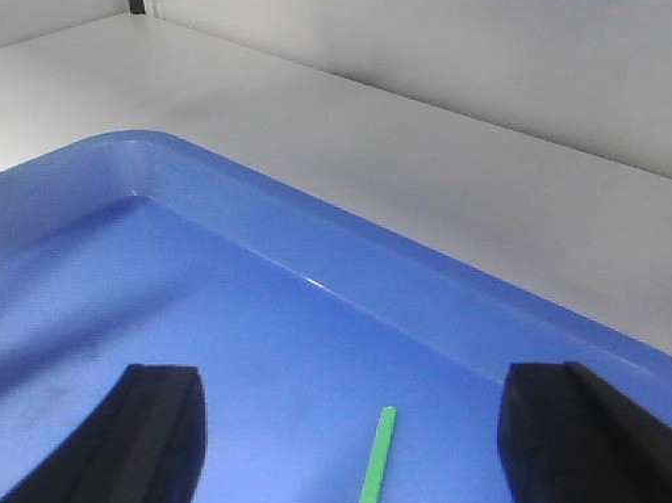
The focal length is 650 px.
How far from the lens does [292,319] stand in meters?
0.273

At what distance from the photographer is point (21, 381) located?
0.248 metres

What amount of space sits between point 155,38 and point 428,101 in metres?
0.251

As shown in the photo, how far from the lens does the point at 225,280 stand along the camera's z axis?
29.4 centimetres

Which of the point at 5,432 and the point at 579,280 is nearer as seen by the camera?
the point at 5,432

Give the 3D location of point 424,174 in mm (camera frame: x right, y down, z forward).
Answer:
(51, -45, 374)

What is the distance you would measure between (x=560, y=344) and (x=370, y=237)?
8.7 cm

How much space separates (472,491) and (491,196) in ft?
0.605

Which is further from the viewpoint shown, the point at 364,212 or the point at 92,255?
the point at 364,212

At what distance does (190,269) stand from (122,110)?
0.194 meters

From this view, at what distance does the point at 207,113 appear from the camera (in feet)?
1.451

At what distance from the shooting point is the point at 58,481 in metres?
0.082

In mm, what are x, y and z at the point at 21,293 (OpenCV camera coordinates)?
(-135, 18, 289)

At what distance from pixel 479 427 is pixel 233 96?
0.316 meters

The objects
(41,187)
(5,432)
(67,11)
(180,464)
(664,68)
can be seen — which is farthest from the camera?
(67,11)

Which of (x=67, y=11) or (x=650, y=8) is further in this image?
(x=67, y=11)

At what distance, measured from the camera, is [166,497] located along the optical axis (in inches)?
3.54

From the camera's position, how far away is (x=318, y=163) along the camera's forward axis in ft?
1.266

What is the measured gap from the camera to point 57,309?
28.0cm

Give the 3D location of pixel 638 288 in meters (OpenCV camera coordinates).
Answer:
(0.136, 0.017, 0.292)

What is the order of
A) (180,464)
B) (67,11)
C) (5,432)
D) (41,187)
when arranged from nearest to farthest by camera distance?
(180,464) < (5,432) < (41,187) < (67,11)

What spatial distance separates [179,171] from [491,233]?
0.160 m

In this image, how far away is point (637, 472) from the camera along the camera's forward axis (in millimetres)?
83
